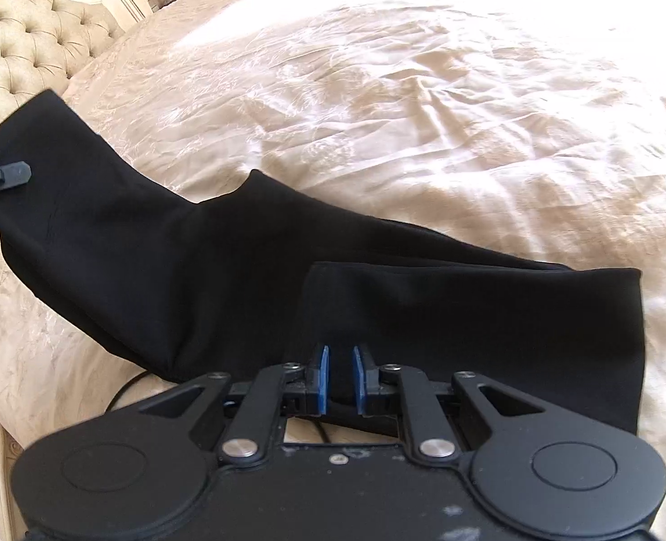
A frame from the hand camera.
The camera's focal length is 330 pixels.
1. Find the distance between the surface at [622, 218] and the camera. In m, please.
Around 0.190 meters.
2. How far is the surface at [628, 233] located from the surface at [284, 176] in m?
Around 0.321 meters.
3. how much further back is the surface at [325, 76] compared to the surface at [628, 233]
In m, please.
Around 0.199 meters.
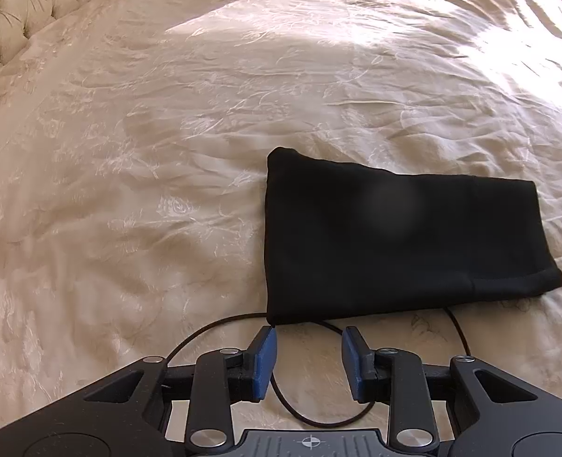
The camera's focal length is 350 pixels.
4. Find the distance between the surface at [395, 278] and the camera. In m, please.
Around 0.320 meters.
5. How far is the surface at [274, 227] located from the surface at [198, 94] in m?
Around 0.330 meters.
